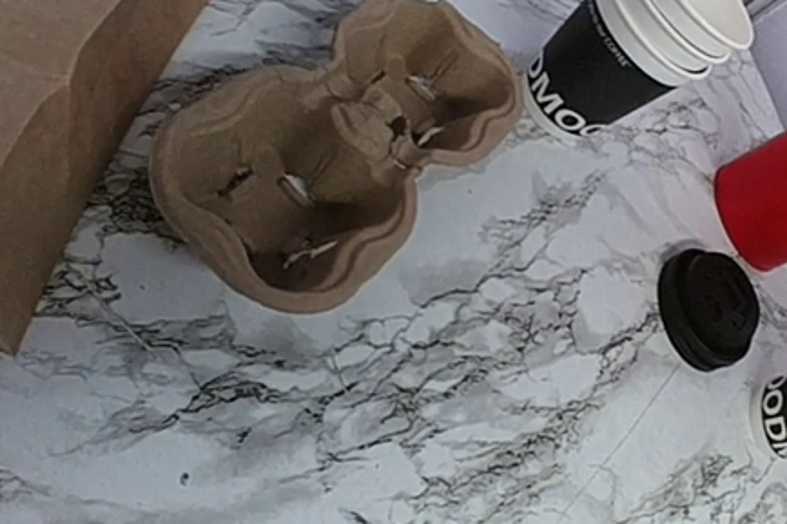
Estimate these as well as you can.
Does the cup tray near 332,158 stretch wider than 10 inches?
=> No.
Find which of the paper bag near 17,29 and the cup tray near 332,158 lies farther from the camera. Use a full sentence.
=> Of the pair the paper bag near 17,29 and the cup tray near 332,158, the one farther out is the cup tray.
